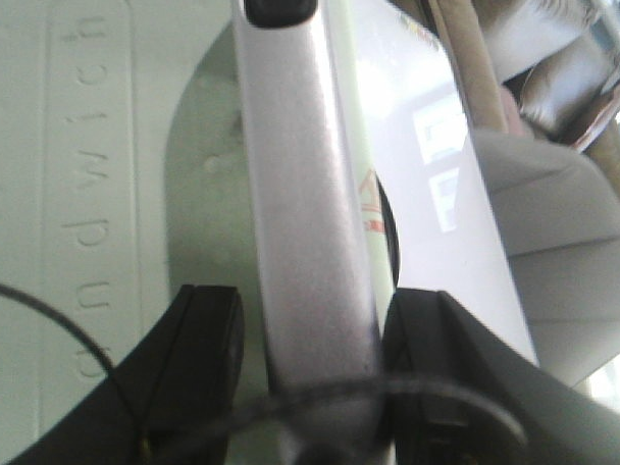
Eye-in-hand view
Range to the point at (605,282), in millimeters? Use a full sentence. The point at (605,282) sits 796 mm from the camera.
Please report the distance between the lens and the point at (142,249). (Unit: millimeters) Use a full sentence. Looking through the camera, the point at (142,249) is about 184 mm away.
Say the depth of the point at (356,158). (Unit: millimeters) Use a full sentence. The depth of the point at (356,158) is 131 mm.
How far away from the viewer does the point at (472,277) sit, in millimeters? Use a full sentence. The point at (472,277) appears at a camera distance of 723 mm.
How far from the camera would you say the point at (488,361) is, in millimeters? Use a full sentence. The z-distance from the camera to the point at (488,361) is 81 mm.
